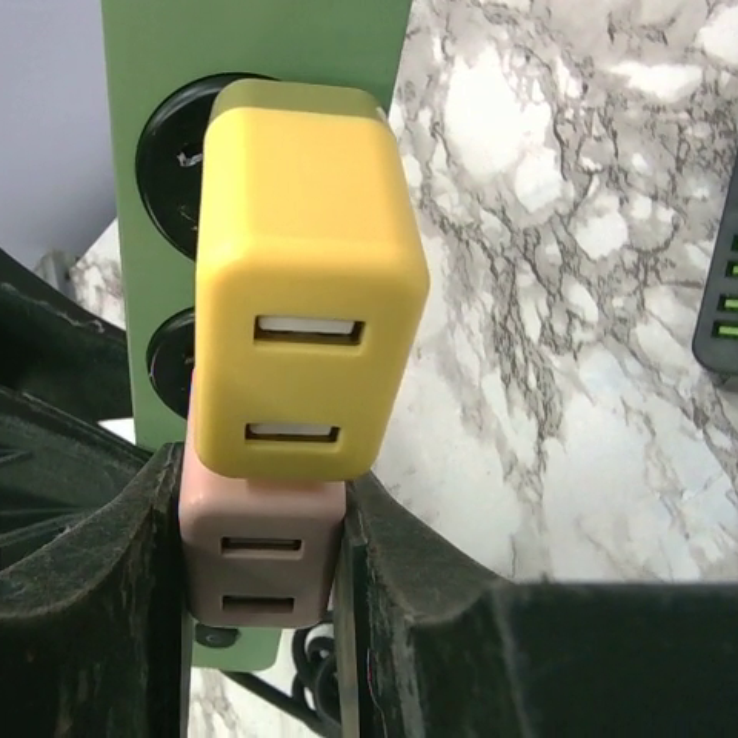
If the image is given a quarter turn clockwise, would the yellow plug at (311, 262) end up below or above the green power strip at (188, 45)? Below.
Is the green power strip at (188, 45) more or less of a hazard to an arm working on the right side of the view than to one on the left? Less.
Cropping in from just one edge, from which edge, bottom or top, would the yellow plug at (311, 262) survive longer than the green power strip at (188, 45)? Top.
